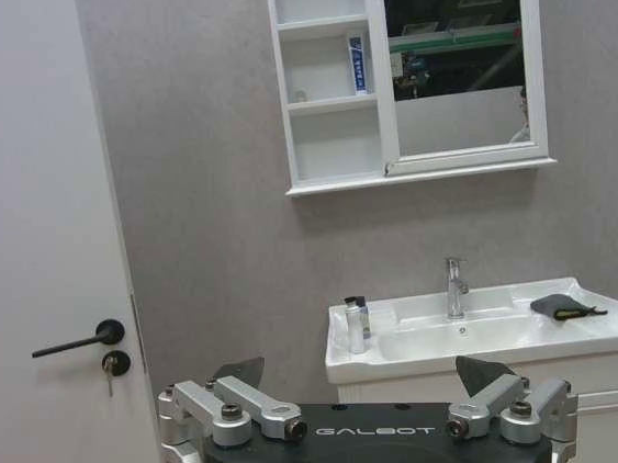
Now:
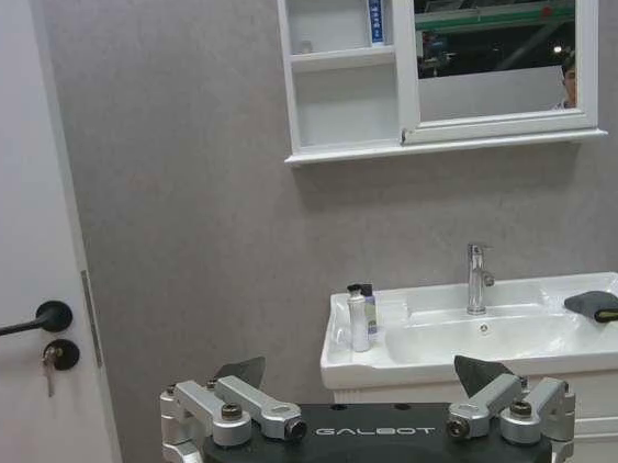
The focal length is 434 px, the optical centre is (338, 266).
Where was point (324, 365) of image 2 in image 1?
[328, 364]
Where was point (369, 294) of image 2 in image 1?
[363, 305]
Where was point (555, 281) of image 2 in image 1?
[522, 287]
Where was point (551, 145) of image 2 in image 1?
[513, 171]
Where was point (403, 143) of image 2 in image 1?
[386, 174]
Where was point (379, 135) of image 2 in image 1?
[365, 167]
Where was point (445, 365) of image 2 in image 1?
[431, 360]
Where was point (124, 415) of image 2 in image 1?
hidden
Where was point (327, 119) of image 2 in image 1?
[320, 155]
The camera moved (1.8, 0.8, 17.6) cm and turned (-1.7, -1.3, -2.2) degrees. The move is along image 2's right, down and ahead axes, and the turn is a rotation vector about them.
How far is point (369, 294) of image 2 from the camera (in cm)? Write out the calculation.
Match in image 1: (363, 305)
Lens distortion: small
With the camera's turn undone = (363, 305) rotated by (1.7, 1.3, 2.2) degrees = (372, 293)
Disparity in x = 372 - 369 = 3 px, too small to triangulate
Depth by eye ≈ 105.5 cm
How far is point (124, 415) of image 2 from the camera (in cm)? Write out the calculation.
Match in image 1: hidden, so can't triangulate
Depth by eye ≈ 130.3 cm
